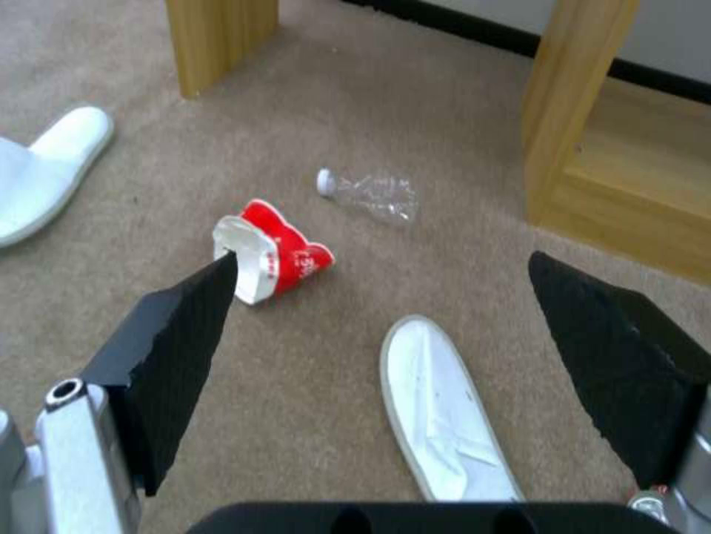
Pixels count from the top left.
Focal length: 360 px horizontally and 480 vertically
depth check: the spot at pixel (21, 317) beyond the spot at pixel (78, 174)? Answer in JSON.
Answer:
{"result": false}
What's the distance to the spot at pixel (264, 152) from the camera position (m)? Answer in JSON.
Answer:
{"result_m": 0.642}
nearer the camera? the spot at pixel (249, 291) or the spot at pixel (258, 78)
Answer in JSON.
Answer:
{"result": "spot at pixel (249, 291)"}
